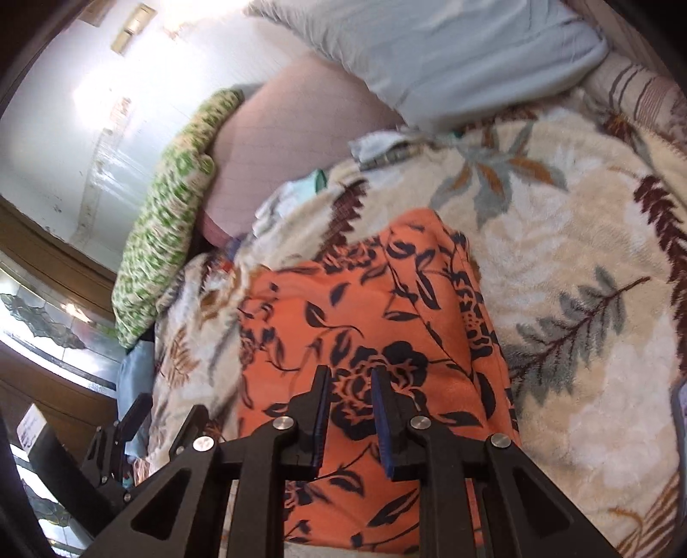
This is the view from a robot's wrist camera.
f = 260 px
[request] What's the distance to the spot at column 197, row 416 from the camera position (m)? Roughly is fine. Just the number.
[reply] 0.17
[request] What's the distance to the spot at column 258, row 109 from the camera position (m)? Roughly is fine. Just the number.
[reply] 0.37
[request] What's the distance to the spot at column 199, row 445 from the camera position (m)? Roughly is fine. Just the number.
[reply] 0.06
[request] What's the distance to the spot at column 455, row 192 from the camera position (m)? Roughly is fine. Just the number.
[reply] 0.25
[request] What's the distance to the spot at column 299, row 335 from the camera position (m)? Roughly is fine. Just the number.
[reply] 0.22
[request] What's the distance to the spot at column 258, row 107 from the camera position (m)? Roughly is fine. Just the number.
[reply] 0.37
